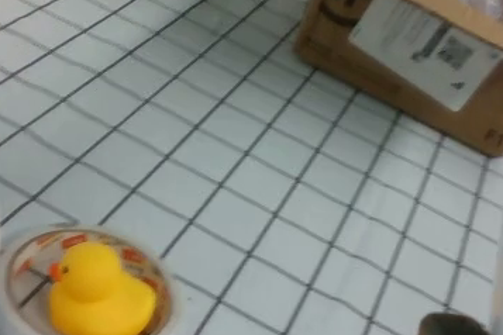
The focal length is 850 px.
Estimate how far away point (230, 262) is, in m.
0.496
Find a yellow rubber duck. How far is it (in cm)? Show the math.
Position in the image: (102, 307)
Edge pixels: (62, 333), (125, 270)
Apparent size = √((125 − 62)² + (333 − 270)²) = 89 px
True size ≈ 4.1 cm
Distance = focal length × true size / apparent size = 850 × 4.1 / 89 = 39.2 cm
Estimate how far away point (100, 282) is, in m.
0.404
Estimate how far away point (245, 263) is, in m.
0.499
